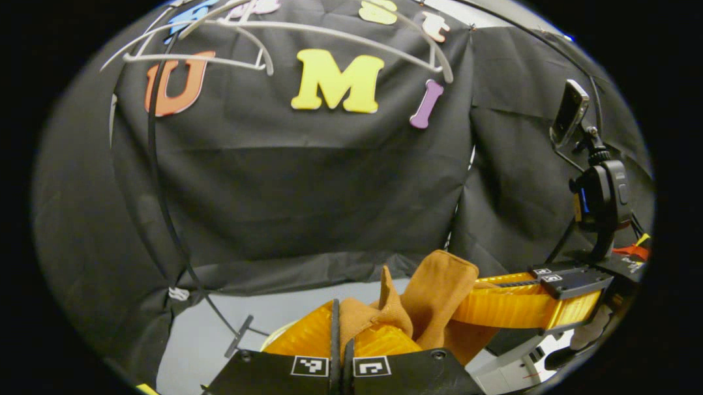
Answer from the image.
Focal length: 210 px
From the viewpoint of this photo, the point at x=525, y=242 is 611 millimetres away.
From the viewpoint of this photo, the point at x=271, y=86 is 593 millimetres away.
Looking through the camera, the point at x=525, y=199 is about 636 millimetres away.
